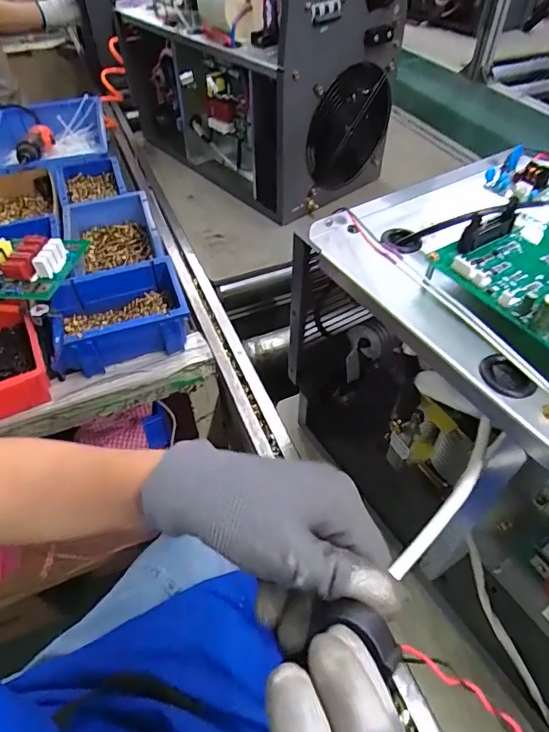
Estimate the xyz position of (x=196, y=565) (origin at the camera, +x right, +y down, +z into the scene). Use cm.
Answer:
(-8.8, 22.1, 53.8)

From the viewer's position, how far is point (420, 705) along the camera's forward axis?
1.233ft

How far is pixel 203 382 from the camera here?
1.876 ft

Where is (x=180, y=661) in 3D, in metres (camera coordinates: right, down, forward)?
(-0.089, 0.279, 0.464)

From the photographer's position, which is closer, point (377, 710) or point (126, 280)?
point (377, 710)

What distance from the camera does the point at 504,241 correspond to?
0.306 metres

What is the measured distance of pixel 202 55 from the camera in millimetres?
718

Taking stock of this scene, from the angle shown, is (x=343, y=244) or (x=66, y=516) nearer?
(x=66, y=516)

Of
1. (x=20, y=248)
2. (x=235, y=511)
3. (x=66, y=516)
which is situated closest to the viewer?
(x=235, y=511)

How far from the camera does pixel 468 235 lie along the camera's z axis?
290mm

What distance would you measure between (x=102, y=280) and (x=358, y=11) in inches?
19.84

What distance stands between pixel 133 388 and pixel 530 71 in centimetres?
148.6

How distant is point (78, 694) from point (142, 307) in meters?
0.389

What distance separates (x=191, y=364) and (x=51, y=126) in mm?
734

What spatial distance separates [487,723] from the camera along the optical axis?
37.0 centimetres

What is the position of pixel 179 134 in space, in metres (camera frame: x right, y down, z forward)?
(-0.207, -0.504, 0.965)

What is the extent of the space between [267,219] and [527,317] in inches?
23.21

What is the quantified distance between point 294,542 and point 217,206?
72.2cm

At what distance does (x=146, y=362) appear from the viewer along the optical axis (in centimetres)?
56.1

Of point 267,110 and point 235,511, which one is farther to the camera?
point 267,110

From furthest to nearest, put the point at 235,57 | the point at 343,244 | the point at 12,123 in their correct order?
the point at 12,123, the point at 235,57, the point at 343,244

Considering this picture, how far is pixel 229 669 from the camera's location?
1.563ft

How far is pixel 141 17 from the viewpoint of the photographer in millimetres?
801
